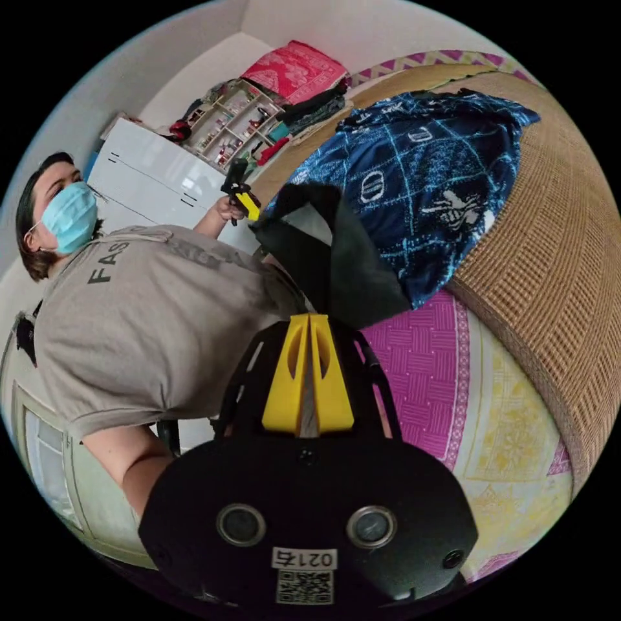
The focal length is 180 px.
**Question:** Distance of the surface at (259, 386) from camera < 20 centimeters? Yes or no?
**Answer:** Yes.

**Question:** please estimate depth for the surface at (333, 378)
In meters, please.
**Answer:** 0.078

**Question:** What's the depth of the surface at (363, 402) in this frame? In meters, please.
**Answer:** 0.068

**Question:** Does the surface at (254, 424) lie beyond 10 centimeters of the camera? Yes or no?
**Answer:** No.

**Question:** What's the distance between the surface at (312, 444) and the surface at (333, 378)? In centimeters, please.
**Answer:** 3.3

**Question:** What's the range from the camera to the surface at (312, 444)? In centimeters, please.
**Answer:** 4.8

